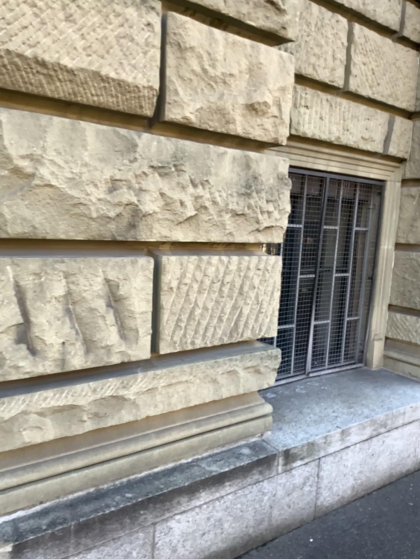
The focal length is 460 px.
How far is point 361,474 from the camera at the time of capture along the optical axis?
291 cm

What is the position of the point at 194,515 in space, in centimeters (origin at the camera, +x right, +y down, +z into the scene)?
(-7, 112, 212)

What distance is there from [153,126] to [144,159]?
22 cm

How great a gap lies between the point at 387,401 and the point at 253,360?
127cm

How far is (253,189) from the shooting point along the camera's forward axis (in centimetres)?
223

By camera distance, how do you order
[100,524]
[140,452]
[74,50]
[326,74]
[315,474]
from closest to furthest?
[74,50] → [100,524] → [140,452] → [315,474] → [326,74]

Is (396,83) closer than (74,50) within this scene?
No

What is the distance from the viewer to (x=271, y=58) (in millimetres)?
2238

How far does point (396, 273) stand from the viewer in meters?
3.75

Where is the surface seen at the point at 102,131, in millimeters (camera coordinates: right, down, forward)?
(-411, -551, 1778)

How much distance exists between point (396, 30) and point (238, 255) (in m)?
2.41

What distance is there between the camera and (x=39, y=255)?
1735 millimetres

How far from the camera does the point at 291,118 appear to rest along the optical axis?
2.77 metres

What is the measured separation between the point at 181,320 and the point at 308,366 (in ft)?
5.56

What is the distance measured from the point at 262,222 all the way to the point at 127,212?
747 millimetres

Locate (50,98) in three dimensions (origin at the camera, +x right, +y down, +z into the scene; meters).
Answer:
(-0.58, -0.64, 1.69)

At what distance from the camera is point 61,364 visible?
1.77m

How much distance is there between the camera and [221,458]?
2.25 metres

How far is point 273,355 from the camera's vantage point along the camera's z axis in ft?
8.07

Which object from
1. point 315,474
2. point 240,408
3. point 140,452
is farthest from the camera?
point 315,474

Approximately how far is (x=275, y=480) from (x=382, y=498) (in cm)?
95

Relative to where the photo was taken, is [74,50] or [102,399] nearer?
[74,50]

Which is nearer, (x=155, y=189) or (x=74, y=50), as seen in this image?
(x=74, y=50)
